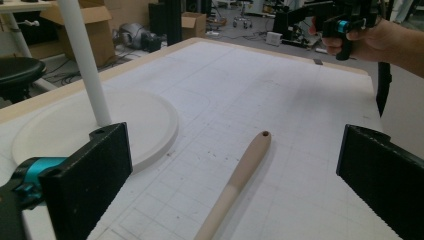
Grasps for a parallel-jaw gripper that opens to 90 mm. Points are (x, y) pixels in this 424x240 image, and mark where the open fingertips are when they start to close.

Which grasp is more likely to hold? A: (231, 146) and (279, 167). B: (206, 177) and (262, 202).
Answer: A

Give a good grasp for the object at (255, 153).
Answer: [[235, 154], [268, 168]]

